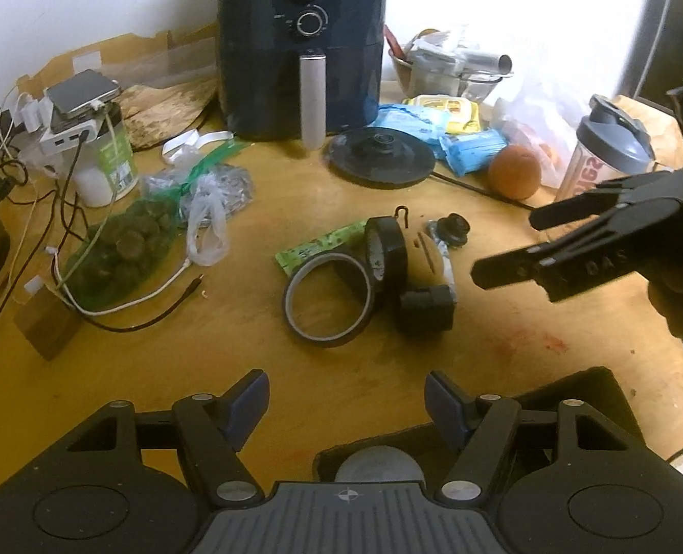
Input: is the camera less than 0.6 meters away from pixel <594, 74>
(yes/no)
Output: no
Input: Let me check the distance from pixel <594, 74> to pixel <89, 288>.
Output: 1.372 meters
Input: How far off is pixel <89, 288> from whoever took this picture?
Output: 0.322 meters
Input: Distance, pixel <553, 215> to pixel <248, 123>?
Output: 0.443 meters
Input: What is the depth value of pixel <576, 475>?
Output: 0.054 meters
Input: Between pixel <576, 475> and pixel <324, 64>, how far is it?
Output: 0.482 meters
Input: Would you say pixel <575, 475> or pixel <553, 215> is farther from the camera?
Output: pixel <553, 215>
